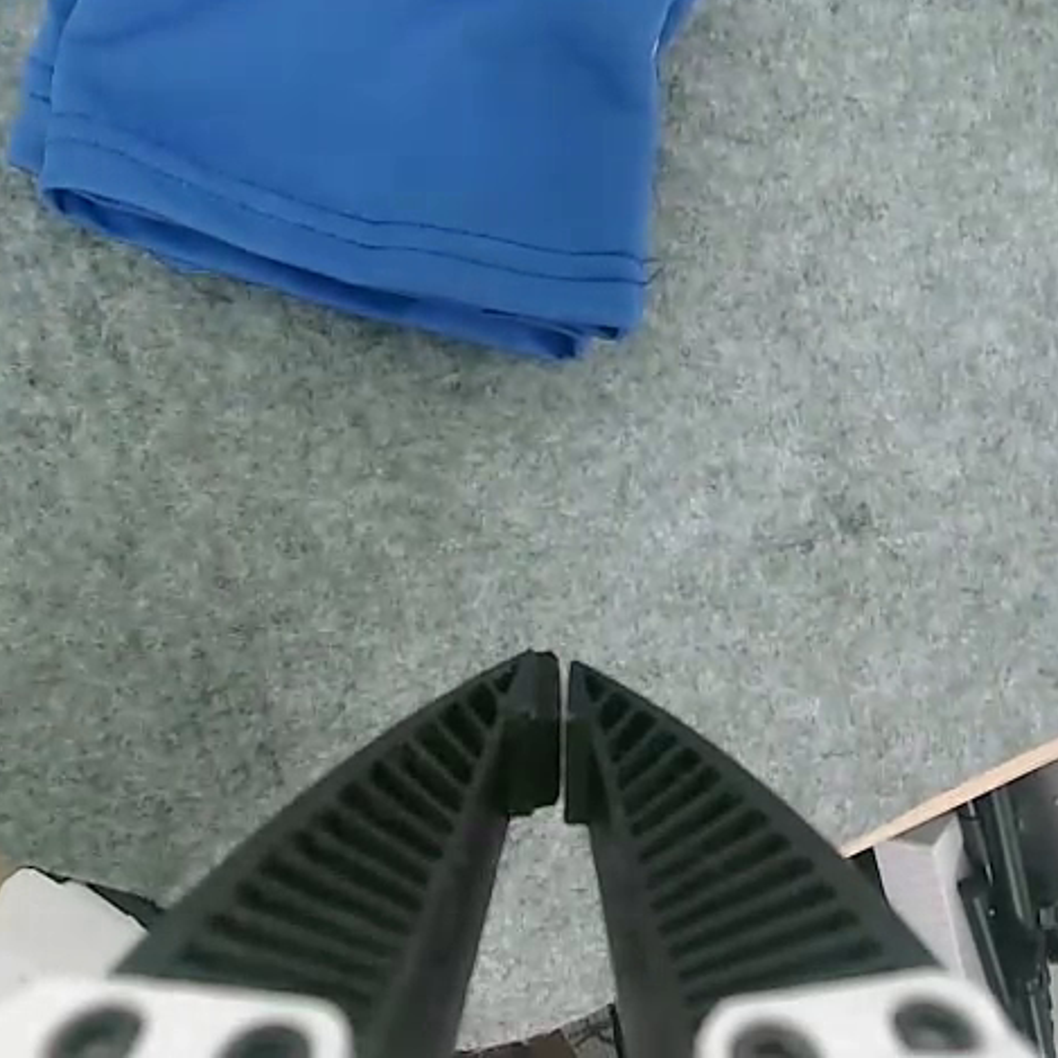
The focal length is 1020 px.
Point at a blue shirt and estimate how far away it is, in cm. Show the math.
Location: (359, 136)
Opposite edges: (32, 51), (652, 172)
Size in the image = √((652 - 32)² + (172 - 51)²) = 632 px
Real size ≈ 14.2 cm
Distance = focal length · real size / size in the image = 1020 · 14.2 / 632 = 22.9 cm
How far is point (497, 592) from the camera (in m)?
0.284
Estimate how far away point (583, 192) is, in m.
0.256
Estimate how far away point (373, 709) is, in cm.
27.0
